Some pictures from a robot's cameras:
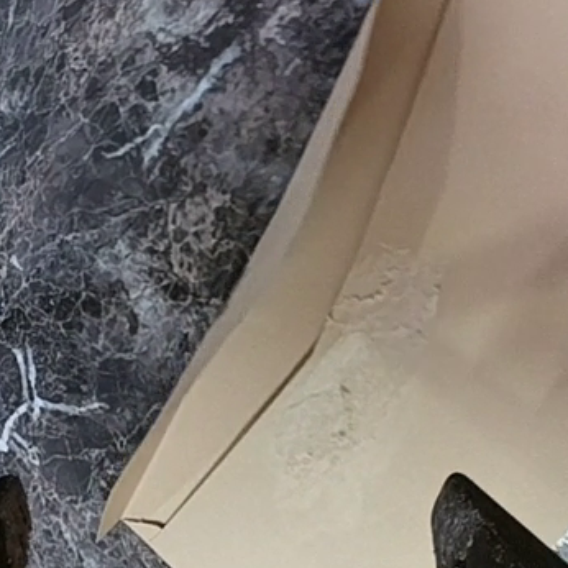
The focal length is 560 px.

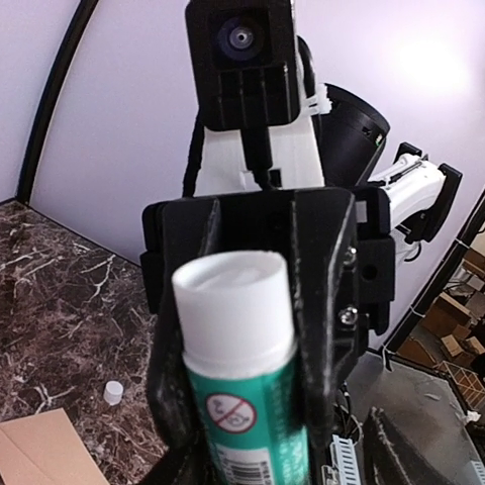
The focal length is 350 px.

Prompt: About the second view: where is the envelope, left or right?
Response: Left.

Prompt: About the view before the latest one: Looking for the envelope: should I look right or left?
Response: Right.

